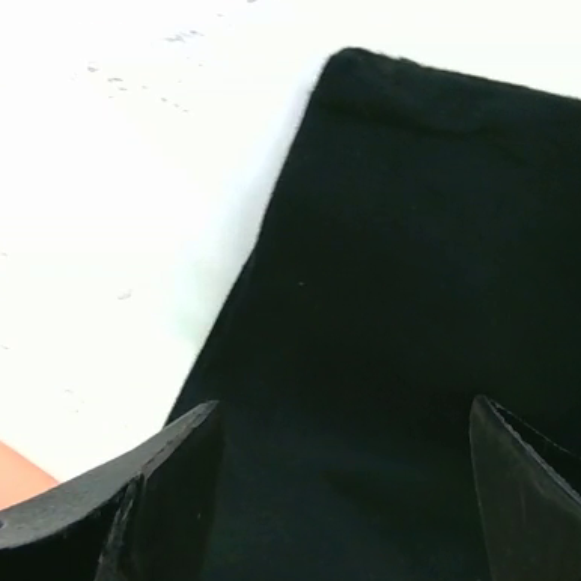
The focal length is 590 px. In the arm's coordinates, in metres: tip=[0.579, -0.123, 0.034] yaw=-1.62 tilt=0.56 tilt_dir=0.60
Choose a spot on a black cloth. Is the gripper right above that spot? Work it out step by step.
Black cloth: at (548, 255)
Spot straight below the gripper: (357, 395)
Gap right in the picture: about 0.043 m
Gap up in the picture: about 0.042 m
Picture right, in the arm's axes = (cos(yaw), sin(yaw)) = (cos(-1.62), sin(-1.62)) = (-0.049, -0.999)
Picture up, in the arm's axes = (-sin(yaw), cos(yaw)) = (0.999, -0.049)
Move = gap right * picture right + gap up * picture up = 0.043 * (-0.049, -0.999) + 0.042 * (0.999, -0.049) = (0.040, -0.045) m
Goal = tip + move = (0.579, -0.123) + (0.040, -0.045) = (0.619, -0.168) m
Length of the move = sqrt(0.040^2 + (-0.045)^2) = 0.060 m
Lined up (within 0.02 m)? 0.060 >= 0.02, so no
